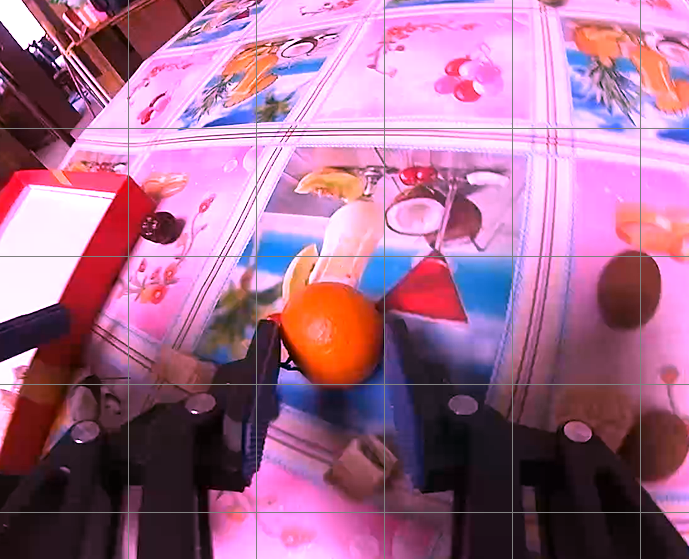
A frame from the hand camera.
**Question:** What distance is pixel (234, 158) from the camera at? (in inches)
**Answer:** 8.8 in

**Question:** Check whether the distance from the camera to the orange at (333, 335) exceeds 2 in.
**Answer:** yes

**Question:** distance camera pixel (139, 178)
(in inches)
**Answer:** 10.2 in

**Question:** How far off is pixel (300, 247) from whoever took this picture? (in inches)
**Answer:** 6.8 in

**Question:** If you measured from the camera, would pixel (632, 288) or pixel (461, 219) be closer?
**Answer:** pixel (632, 288)

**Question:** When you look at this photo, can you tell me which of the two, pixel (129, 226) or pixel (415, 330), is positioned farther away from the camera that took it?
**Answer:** pixel (129, 226)

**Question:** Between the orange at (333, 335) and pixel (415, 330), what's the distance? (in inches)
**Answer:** 1.5 in

